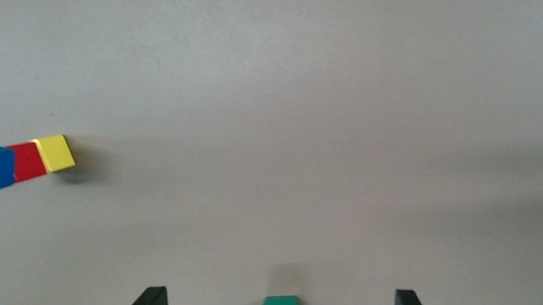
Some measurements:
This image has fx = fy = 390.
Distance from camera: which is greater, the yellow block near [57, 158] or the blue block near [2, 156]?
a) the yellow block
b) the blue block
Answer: a
